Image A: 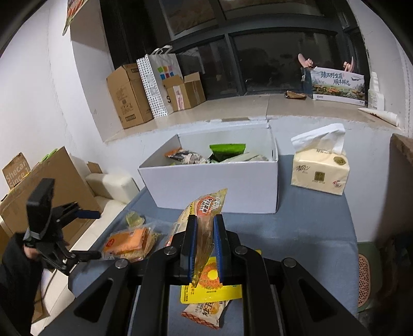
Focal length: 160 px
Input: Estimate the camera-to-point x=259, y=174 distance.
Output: 247 mm.
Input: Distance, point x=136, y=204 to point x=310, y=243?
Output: 440 mm.
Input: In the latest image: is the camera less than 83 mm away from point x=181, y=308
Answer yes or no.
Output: No.
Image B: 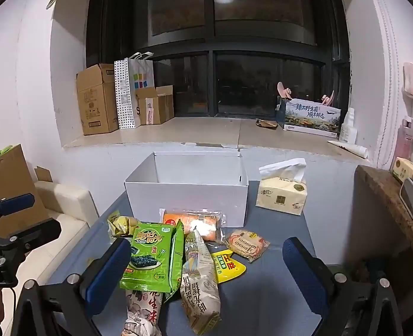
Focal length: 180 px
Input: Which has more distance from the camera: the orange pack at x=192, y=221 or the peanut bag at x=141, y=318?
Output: The orange pack.
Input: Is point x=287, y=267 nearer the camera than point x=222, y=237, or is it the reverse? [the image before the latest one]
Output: Point x=287, y=267.
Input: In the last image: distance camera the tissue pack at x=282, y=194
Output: 445 mm.
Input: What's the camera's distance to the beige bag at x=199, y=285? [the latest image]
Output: 223 mm.
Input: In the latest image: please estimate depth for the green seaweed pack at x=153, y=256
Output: 267 mm.
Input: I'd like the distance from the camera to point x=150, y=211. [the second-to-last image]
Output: 389 mm.
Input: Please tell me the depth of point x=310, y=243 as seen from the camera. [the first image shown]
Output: 209 mm.
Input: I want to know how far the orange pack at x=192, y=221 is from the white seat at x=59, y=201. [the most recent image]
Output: 938 mm.
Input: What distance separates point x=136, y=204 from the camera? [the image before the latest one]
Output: 431 mm.
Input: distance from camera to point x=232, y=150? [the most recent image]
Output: 605 mm.
